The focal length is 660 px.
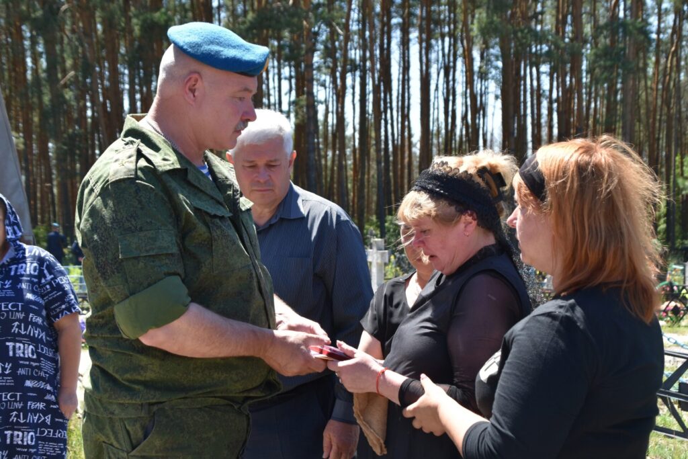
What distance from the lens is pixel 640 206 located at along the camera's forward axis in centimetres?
167

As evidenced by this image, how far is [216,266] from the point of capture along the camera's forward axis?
1.91 meters

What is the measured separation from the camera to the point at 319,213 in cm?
293

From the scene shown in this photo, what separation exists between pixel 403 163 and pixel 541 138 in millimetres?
5940

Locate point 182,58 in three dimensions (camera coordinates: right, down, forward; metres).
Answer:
(-0.48, -0.50, 1.95)

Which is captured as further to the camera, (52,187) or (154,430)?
(52,187)

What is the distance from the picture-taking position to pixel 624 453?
1.53 metres

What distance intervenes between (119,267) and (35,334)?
62.1 inches

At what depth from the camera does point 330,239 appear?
9.49ft

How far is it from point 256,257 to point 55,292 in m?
1.49

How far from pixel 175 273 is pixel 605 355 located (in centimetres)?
109

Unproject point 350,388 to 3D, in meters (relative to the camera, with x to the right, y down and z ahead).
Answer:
(0.02, 0.53, 2.19)

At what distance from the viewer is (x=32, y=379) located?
299cm

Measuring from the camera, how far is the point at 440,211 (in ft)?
7.39

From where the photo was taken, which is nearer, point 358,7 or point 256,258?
point 256,258

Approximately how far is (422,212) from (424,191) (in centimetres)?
9

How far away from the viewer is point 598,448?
1520 mm

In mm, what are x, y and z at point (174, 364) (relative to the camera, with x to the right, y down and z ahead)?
(-485, 386, 1887)

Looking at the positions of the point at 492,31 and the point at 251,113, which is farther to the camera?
the point at 492,31

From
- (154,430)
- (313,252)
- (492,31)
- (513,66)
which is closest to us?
(154,430)

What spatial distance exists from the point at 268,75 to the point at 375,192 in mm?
15061

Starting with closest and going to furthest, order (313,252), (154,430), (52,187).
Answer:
(154,430)
(313,252)
(52,187)

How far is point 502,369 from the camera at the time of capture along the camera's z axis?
1.57 meters
